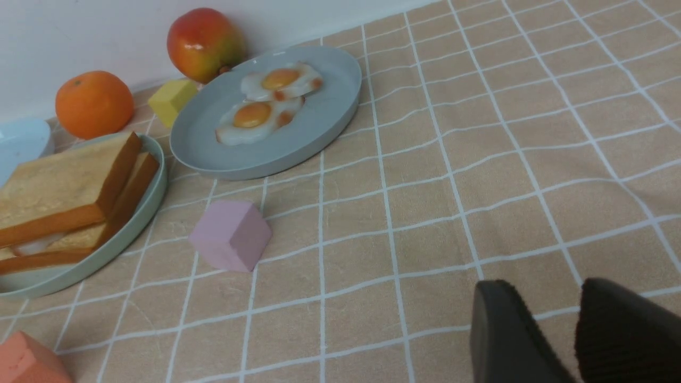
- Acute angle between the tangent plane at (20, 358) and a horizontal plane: 1 degree
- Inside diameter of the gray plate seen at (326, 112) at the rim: 17.0 centimeters
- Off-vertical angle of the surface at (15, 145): 86 degrees
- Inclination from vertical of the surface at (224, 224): 89 degrees
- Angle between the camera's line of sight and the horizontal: 41 degrees
